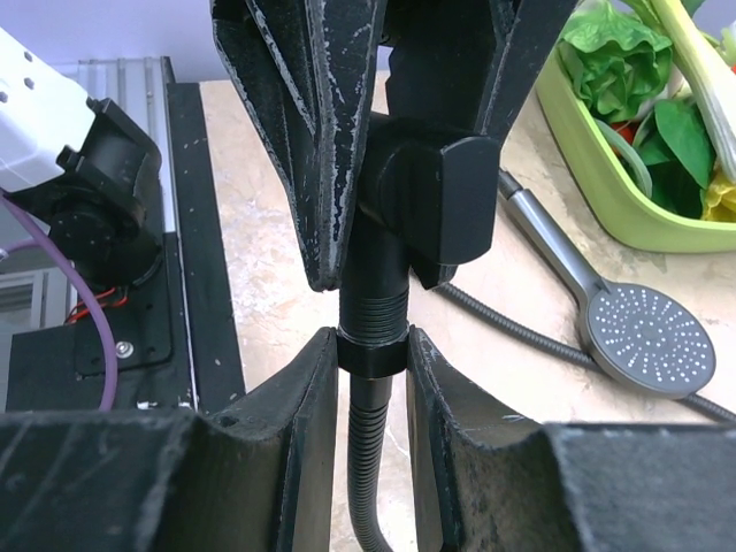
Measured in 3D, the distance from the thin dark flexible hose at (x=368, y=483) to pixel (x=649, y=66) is 515 millimetres.
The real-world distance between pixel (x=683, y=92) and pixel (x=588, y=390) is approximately 341 millimetres.
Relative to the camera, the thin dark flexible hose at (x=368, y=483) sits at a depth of 165 millimetres.
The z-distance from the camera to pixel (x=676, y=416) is 404 millimetres.
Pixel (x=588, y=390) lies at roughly 406 millimetres from the camera.
